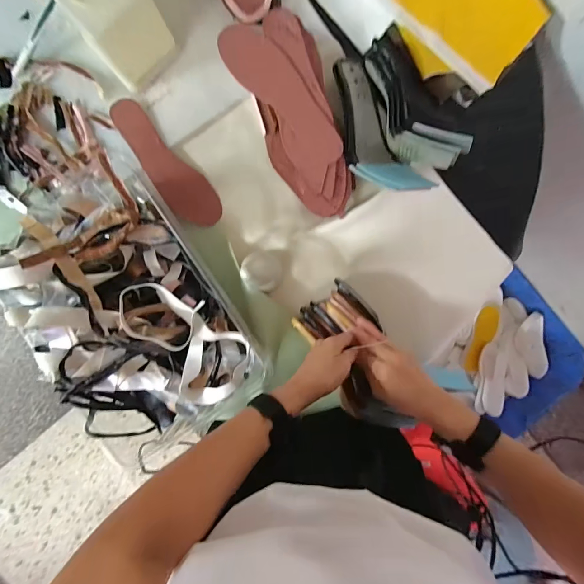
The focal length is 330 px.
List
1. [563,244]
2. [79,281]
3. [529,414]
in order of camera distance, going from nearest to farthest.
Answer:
[79,281] < [563,244] < [529,414]

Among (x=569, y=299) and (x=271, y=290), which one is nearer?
(x=271, y=290)

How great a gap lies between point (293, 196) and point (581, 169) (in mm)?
833

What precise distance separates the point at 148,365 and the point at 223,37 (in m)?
0.49

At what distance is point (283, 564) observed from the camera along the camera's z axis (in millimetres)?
194

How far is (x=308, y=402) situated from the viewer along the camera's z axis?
386 millimetres

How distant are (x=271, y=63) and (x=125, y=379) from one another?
0.50m

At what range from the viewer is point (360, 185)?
53.5 centimetres

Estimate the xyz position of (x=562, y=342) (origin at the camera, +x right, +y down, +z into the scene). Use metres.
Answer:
(0.894, 0.168, 1.065)

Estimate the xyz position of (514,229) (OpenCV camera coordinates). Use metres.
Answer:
(0.365, -0.102, 0.530)

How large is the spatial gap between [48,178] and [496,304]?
1.22m

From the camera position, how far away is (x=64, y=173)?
53.1 centimetres

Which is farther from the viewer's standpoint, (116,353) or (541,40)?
(541,40)

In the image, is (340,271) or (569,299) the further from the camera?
(569,299)

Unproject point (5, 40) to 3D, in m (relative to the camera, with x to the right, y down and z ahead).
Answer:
(-0.459, -0.403, 0.531)

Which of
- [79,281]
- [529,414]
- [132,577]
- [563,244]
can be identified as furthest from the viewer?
[529,414]

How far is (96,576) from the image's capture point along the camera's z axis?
8.70 inches

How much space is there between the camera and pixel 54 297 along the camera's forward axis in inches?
17.41

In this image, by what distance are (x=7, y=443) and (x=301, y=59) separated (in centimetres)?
162.9

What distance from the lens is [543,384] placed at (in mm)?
1104

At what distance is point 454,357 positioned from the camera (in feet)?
3.70

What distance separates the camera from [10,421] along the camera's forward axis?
1.24 meters

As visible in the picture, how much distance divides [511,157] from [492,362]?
0.82 meters
